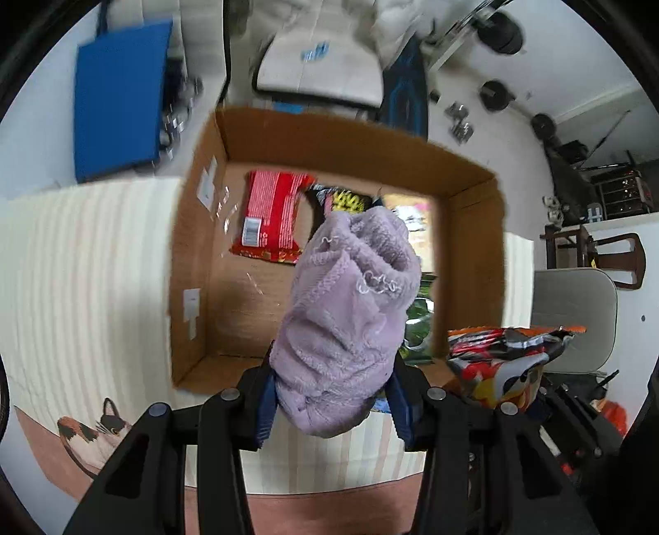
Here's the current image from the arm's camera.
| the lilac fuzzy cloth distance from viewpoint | 7.9 cm |
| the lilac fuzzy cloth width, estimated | 4.1 cm |
